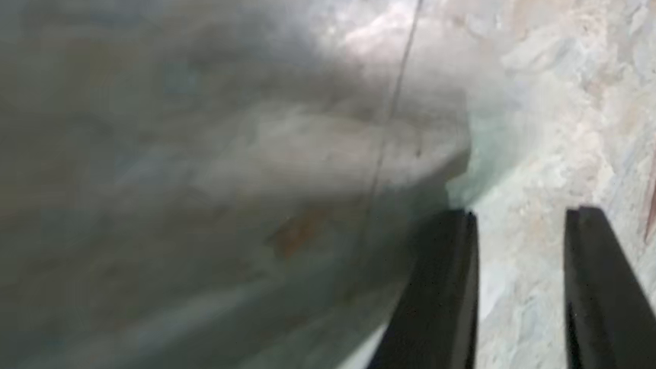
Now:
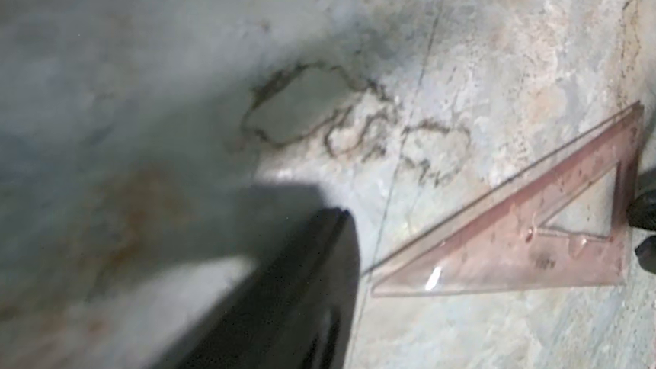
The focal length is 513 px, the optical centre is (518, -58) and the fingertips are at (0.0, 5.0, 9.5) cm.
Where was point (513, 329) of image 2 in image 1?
[585, 141]
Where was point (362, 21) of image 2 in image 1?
out of view
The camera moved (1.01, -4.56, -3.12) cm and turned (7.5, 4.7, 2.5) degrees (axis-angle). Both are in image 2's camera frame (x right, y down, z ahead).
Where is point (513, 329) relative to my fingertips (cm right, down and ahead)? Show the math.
Same point in image 1: (585, 141)
Lens distortion: small, but non-square pixels can throw off triangulation
Depth ≈ 15.1 cm
Right of the camera ≈ -0.1 cm
Down from the camera ≈ 10.7 cm
Offset = (right, down, depth) − fingertips = (-0.1, 10.7, 15.1) − (0.0, 5.0, 9.5) = (-0.1, 5.7, 5.6) cm
Is that point where the fingertips would close? no
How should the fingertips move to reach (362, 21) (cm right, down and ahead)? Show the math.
Same point in image 1: out of view, so can't triangulate
Depth ≈ 9.8 cm
Right of the camera = (x − centre x) × depth / focal length = (362 − 518) × 9.8 / 513 = -3.0 cm
Down from the camera = (y − centre y) × depth / focal length = (21 − (-58)) × 9.8 / 513 = 1.5 cm
Offset = (right, down, depth) − fingertips = (-3.0, 1.5, 9.8) − (0.0, 5.0, 9.5) = (-3.0, -3.5, 0.3) cm
Is that point where the fingertips would close? no
